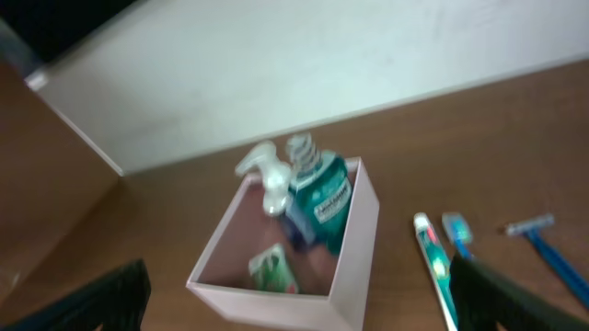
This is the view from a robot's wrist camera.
How far should you strafe to line up with the bottle @ column 319, row 183?
Answer:
3 cm right.
Would the gripper still be short of the bottle @ column 319, row 183 after advancing 56 cm in the direction it points?
Answer:
No.
